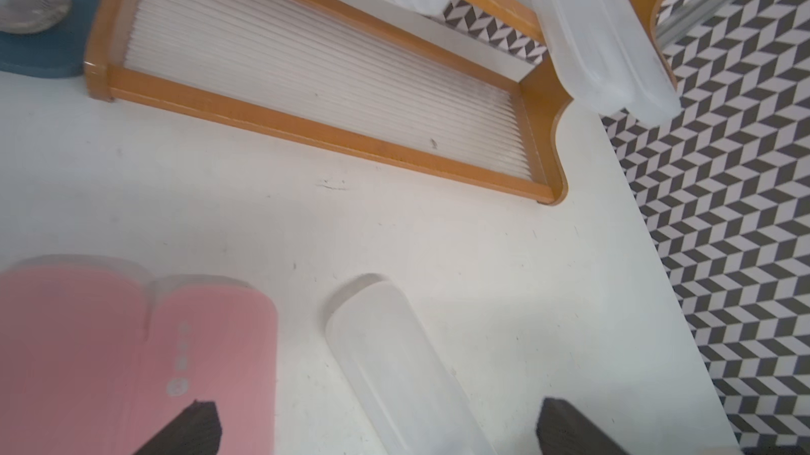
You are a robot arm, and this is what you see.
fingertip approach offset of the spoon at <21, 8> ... 8 inches
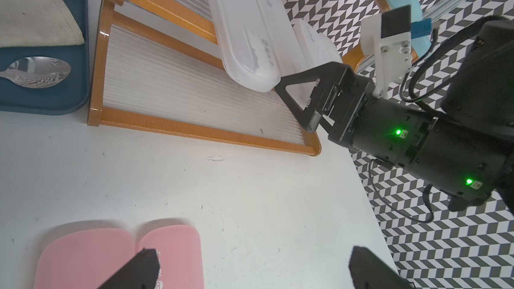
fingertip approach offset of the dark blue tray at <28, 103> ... 6 inches
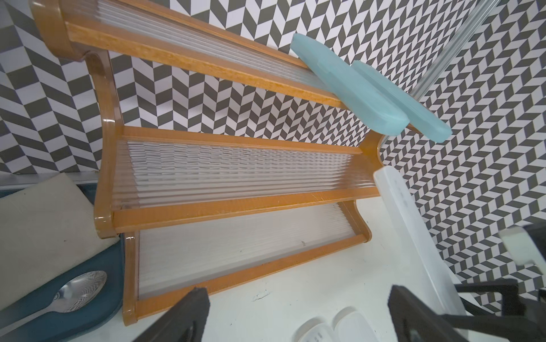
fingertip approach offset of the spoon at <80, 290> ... 4 inches
